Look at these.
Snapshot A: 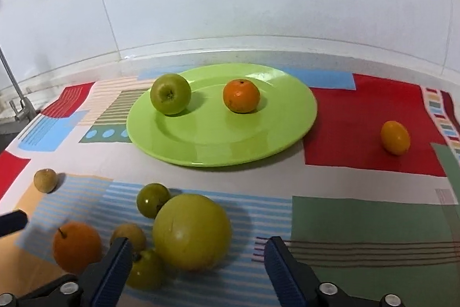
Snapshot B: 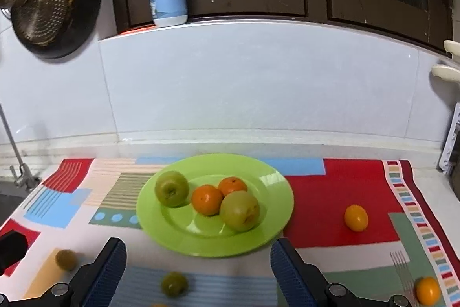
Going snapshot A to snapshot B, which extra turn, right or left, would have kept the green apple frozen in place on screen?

right

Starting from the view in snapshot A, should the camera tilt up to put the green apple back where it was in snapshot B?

yes

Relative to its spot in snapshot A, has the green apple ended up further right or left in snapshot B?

right

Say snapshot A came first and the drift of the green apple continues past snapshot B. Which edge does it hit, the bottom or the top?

the bottom

